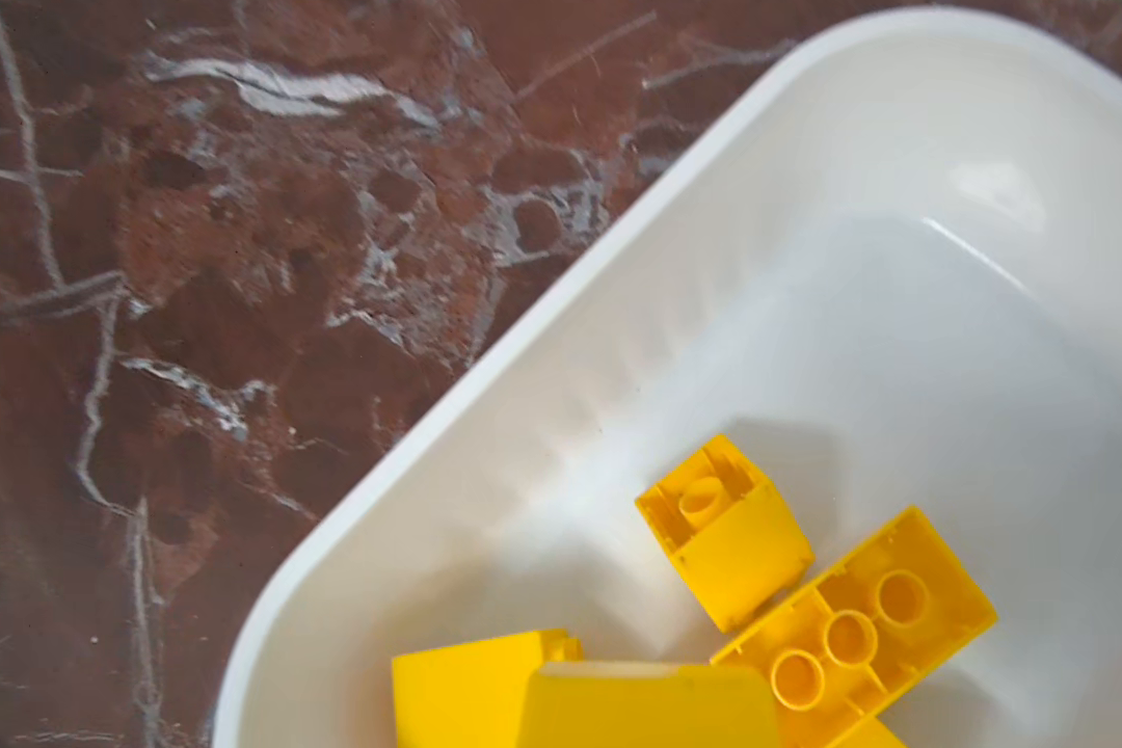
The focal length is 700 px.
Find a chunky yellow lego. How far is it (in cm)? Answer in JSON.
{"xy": [720, 521], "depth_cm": 17.5}
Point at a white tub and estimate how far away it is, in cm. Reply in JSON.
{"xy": [984, 300], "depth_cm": 20.9}
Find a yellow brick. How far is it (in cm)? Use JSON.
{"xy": [457, 690], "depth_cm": 17.2}
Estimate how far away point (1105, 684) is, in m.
0.177
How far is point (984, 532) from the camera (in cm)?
19.5
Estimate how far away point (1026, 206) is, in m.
0.191
